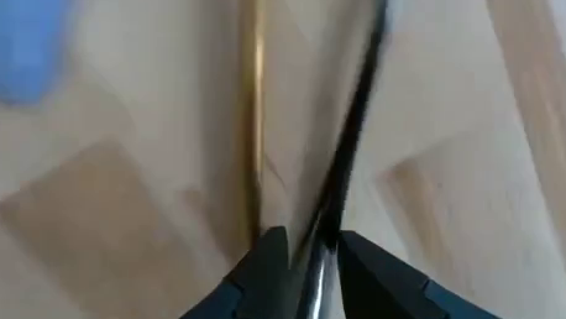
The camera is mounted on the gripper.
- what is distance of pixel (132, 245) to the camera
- 10.7 cm
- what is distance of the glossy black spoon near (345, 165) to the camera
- 10.7 cm
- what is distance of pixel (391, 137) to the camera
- 10.6 cm
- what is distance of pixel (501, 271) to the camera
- 12.4 cm
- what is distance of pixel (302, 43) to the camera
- 9.6 cm
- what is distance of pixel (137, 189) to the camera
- 10.3 cm
